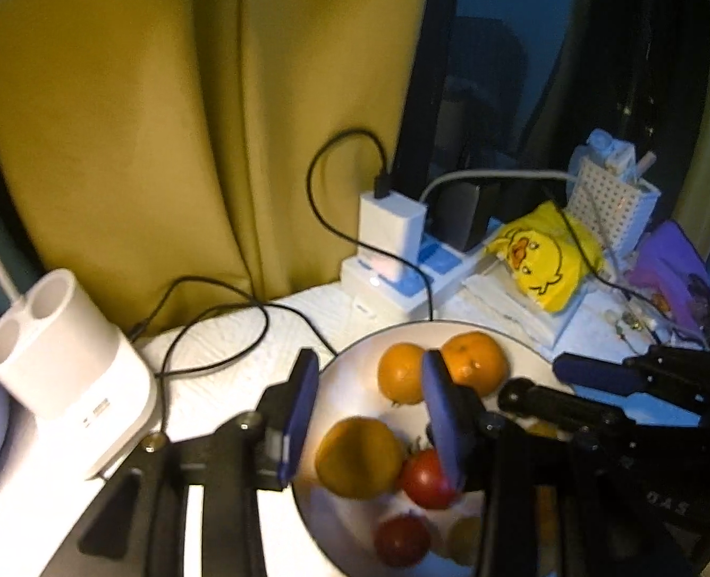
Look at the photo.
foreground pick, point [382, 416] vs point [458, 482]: Point [458, 482].
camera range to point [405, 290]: 24.1cm.
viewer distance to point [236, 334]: 23.0cm.
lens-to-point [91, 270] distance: 16.3cm.
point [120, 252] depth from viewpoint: 16.8cm.
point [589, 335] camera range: 24.3cm.
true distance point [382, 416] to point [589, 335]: 21.2cm.
